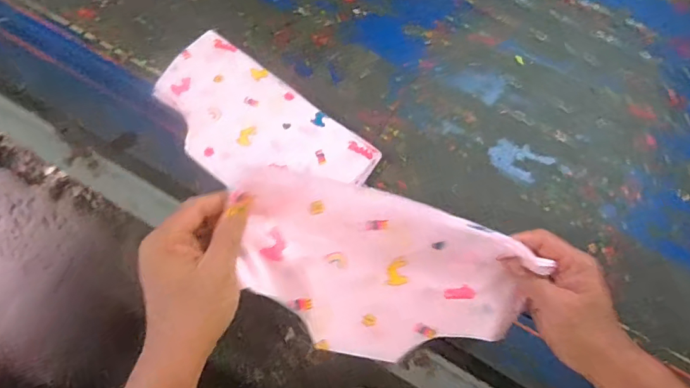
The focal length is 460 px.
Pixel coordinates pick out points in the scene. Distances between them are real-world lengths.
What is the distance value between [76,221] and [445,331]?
1480 mm

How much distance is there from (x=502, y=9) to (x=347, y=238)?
0.522 metres

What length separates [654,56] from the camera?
0.721 meters

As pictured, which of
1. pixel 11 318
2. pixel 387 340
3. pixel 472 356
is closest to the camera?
pixel 387 340

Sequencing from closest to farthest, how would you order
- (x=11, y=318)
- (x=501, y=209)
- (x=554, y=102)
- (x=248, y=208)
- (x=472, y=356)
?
(x=248, y=208) → (x=472, y=356) → (x=501, y=209) → (x=554, y=102) → (x=11, y=318)

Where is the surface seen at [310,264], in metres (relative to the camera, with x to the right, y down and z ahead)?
(-0.032, 0.066, 0.431)

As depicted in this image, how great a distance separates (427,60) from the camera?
692 mm

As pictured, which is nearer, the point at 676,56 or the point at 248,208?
the point at 248,208

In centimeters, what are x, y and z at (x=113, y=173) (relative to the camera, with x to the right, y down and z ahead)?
(-31.1, -2.8, 61.5)

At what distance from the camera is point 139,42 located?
0.702m

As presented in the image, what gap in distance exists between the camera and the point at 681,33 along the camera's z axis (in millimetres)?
727

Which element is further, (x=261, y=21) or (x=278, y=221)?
(x=261, y=21)

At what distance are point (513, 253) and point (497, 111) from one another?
31.5cm

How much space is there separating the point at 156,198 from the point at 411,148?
1.166 feet

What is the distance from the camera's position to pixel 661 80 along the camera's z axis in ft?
2.309

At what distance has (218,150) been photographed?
596 millimetres

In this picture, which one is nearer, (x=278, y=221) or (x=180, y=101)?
(x=278, y=221)

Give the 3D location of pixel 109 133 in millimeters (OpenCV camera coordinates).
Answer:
(-333, -85, 646)

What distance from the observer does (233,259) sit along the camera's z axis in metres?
0.390

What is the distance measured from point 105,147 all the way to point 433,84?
0.476 metres

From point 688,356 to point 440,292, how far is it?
363mm

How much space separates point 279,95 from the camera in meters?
0.631

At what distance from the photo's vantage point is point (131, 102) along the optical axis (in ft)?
2.177
